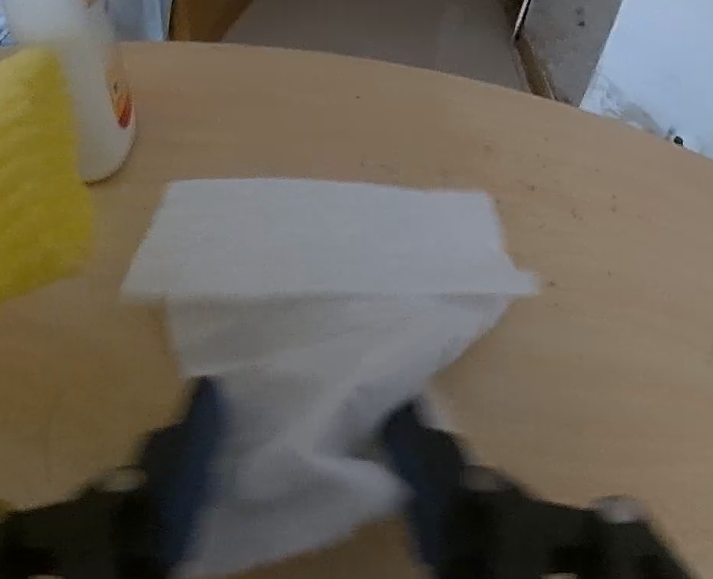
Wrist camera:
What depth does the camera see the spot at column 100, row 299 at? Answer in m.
0.14 m

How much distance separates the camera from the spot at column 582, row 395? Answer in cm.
14 cm

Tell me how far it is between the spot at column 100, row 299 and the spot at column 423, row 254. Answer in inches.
4 in

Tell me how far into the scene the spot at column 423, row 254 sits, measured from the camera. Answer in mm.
159 mm

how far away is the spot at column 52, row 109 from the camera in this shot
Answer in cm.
7 cm

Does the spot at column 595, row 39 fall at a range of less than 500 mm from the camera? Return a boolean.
False

